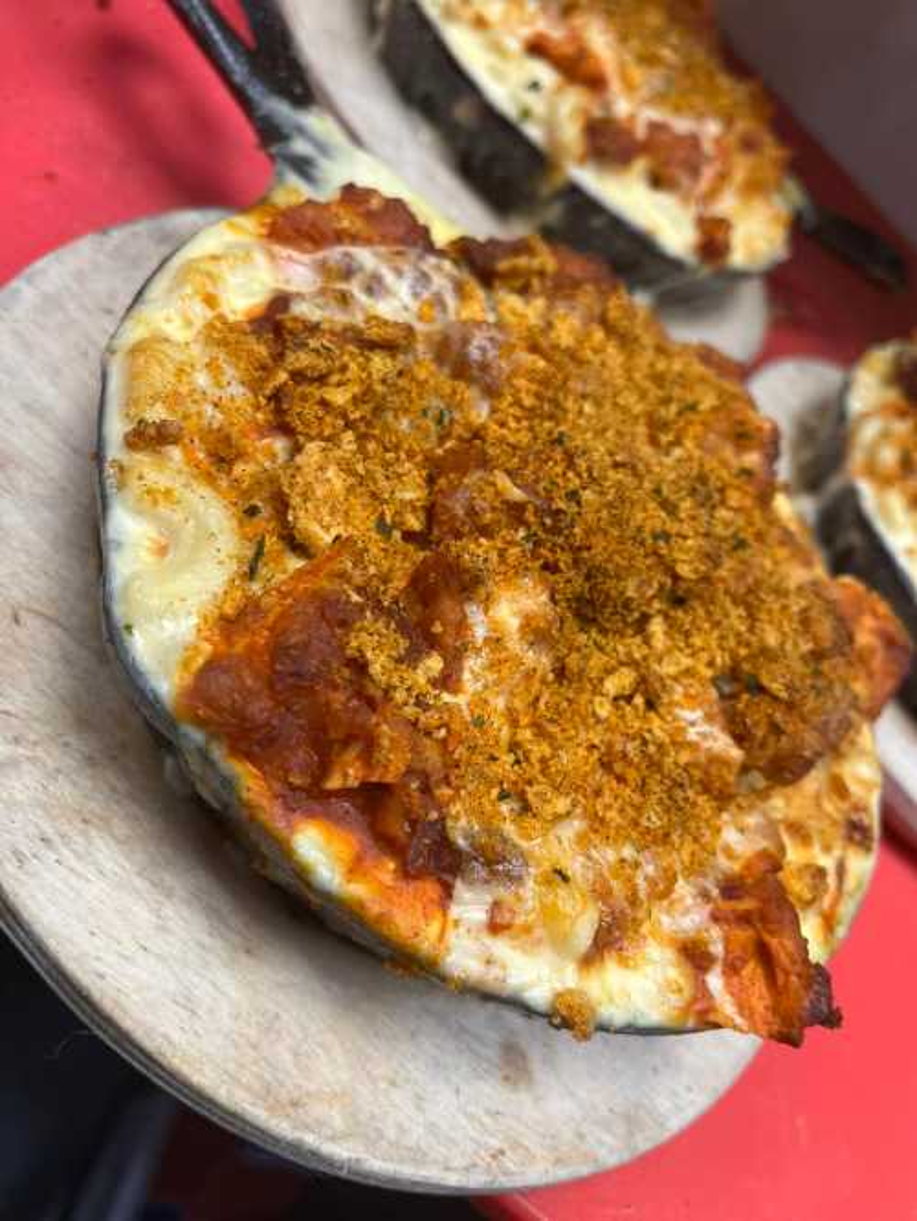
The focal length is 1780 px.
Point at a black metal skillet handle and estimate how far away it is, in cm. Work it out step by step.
Position in the image: (850, 242)
Endpoints: (793, 189), (906, 285)
Size in the image = √((906 − 793)² + (285 − 189)²) = 148 px
Physical size ≈ 5.0 cm
Distance from the camera = focal length × physical size ÷ size in the image = 1780 × 5.0 ÷ 148 = 60.1 cm
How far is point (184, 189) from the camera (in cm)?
48.2
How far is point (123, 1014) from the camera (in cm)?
33.0
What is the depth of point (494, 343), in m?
0.387
